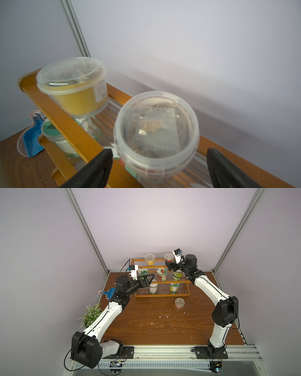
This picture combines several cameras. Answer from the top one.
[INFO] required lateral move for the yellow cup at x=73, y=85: left
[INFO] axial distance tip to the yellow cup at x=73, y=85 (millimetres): 57
